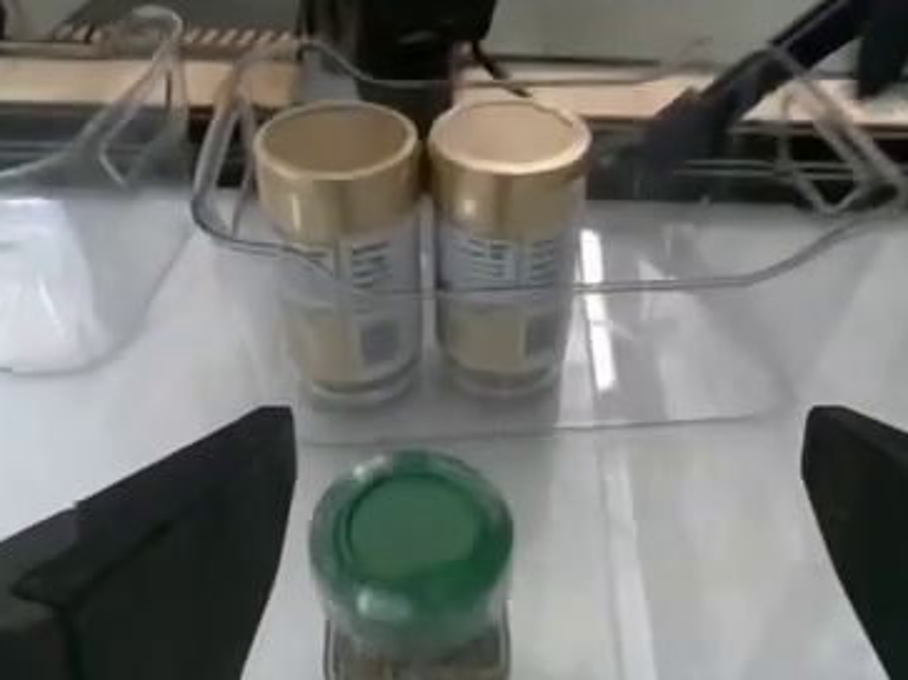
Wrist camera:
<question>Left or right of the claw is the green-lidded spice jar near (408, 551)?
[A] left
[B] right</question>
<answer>[A]</answer>
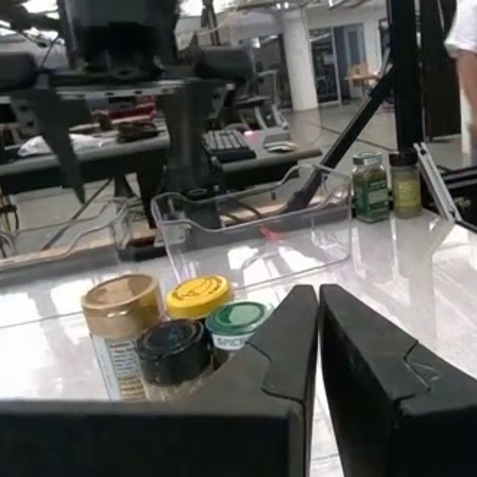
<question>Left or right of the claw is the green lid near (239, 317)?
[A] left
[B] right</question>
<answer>[A]</answer>
